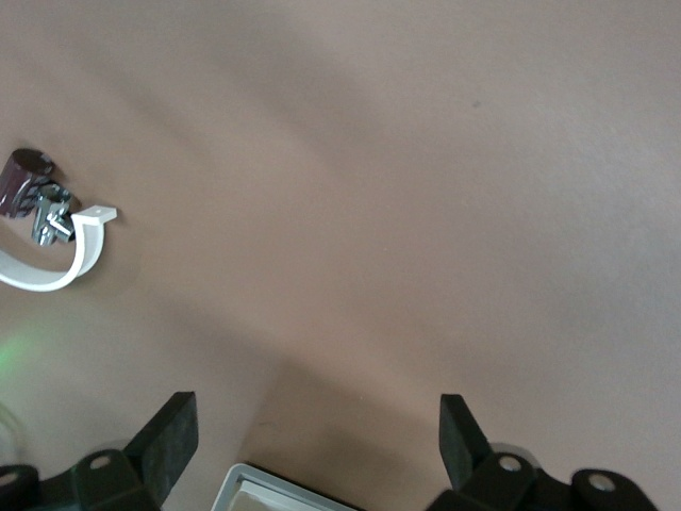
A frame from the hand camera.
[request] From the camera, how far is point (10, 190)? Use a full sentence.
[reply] Relative to the camera, point (10, 190) sits at a depth of 34.0 cm.
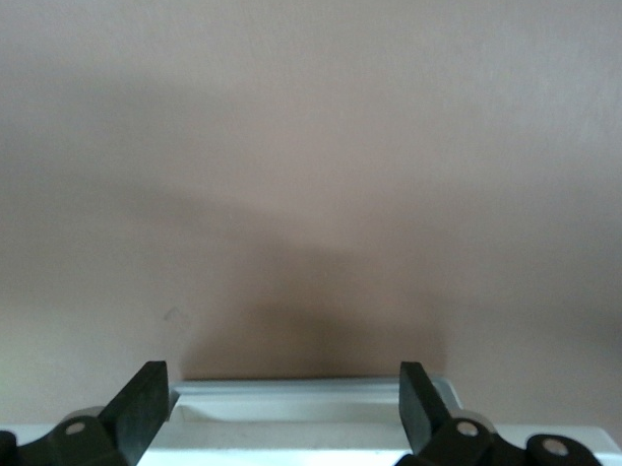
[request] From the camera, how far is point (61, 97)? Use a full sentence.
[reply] Relative to the camera, point (61, 97) sits at a depth of 31.4 cm.
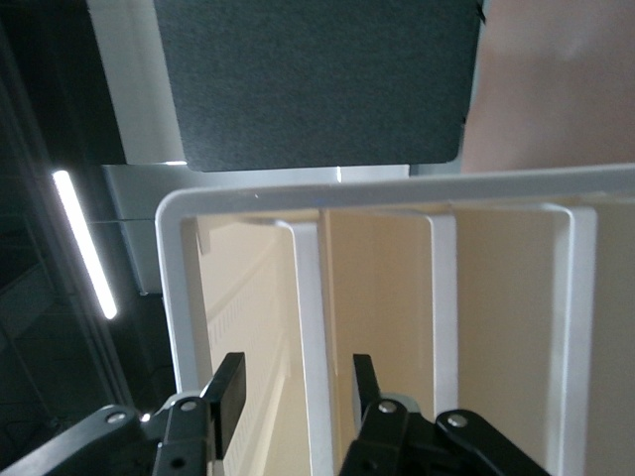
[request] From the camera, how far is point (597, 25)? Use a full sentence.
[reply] Relative to the camera, point (597, 25) sits at a depth of 30.0 cm.
